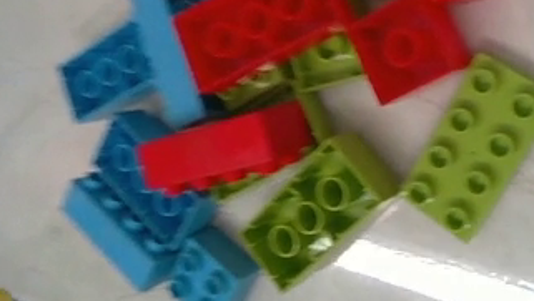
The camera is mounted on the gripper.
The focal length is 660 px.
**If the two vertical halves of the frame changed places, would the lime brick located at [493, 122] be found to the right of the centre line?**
no

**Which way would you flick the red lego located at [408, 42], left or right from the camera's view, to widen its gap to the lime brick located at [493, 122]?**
left

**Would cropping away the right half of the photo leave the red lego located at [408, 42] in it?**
no

